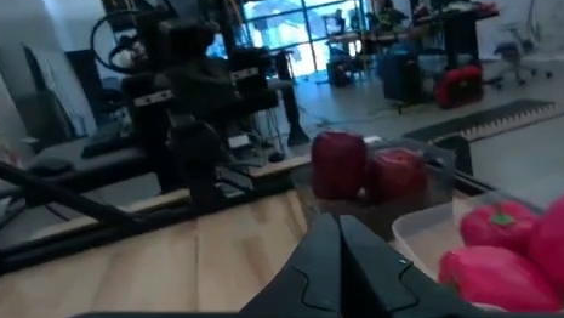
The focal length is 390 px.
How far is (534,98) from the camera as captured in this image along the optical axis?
3.987 metres

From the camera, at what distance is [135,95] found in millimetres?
482

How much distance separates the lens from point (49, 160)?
1028 mm

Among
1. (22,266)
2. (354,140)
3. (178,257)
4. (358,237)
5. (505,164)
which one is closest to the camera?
(358,237)

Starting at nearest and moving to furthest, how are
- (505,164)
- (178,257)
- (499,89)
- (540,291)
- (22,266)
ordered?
(540,291), (178,257), (22,266), (505,164), (499,89)

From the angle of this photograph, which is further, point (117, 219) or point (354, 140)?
point (117, 219)

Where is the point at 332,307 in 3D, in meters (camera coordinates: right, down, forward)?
(0.008, 0.023, 0.061)

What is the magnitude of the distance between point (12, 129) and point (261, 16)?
3.253 meters

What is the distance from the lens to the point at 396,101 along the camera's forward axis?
5.085 metres

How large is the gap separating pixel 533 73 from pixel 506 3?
102.7cm

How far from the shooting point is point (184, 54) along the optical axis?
51.7 centimetres

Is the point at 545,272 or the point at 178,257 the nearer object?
the point at 545,272

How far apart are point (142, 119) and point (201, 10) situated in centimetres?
66.1

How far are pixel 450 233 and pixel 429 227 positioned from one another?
0.072 feet

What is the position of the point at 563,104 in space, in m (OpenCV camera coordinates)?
(2.680, -0.514, 3.603)

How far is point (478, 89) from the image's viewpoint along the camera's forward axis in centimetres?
468.1

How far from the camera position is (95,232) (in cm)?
68.8

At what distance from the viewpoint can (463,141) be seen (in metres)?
0.668

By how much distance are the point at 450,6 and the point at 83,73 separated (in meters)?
4.708

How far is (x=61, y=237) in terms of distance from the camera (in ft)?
2.283

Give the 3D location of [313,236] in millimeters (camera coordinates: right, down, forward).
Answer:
(7, 18, 90)

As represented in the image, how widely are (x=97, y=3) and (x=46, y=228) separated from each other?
5.152 metres

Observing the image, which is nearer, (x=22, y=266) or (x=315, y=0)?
(x=22, y=266)
